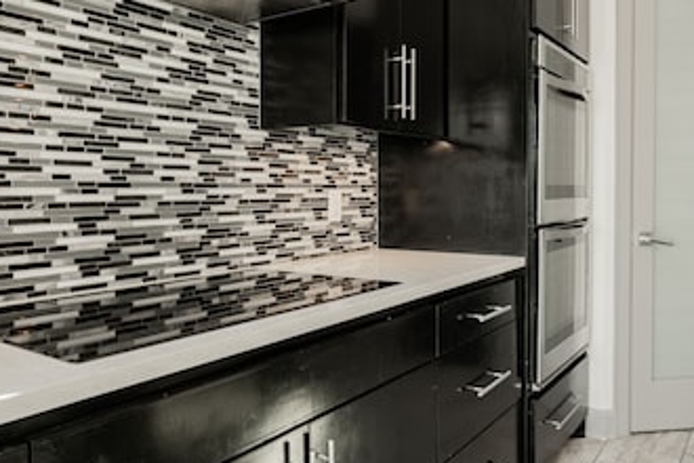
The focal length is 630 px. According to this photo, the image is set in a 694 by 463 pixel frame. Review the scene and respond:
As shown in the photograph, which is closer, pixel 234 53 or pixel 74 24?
pixel 74 24

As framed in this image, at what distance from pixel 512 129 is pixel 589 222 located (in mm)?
898

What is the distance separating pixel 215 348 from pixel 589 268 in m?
2.31

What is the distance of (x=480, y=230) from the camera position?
7.84 feet

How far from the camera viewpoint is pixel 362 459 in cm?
144

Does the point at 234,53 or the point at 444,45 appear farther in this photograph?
the point at 444,45

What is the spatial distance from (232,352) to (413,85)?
1.36 metres

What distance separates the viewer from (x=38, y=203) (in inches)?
56.0

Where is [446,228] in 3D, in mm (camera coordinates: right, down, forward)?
(392, -18, 2482)

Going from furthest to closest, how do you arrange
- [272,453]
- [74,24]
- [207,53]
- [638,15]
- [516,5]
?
[638,15] > [516,5] > [207,53] > [74,24] > [272,453]

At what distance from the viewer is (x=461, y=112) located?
2435 mm

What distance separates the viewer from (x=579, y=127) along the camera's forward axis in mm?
2726

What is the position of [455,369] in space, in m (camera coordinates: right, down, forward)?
(0.31, 0.39, 1.84)

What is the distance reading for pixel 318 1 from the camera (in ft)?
5.70

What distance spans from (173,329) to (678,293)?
2.66 metres

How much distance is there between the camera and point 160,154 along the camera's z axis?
1.69 metres

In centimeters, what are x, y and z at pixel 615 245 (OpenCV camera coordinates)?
(124, 6, 294)

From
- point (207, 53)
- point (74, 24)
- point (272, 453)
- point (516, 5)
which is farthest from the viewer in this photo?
point (516, 5)

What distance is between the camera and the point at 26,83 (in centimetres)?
139

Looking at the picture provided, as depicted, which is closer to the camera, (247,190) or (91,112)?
(91,112)

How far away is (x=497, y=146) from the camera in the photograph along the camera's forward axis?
2349 mm

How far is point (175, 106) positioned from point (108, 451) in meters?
1.06

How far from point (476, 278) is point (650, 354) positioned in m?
1.53
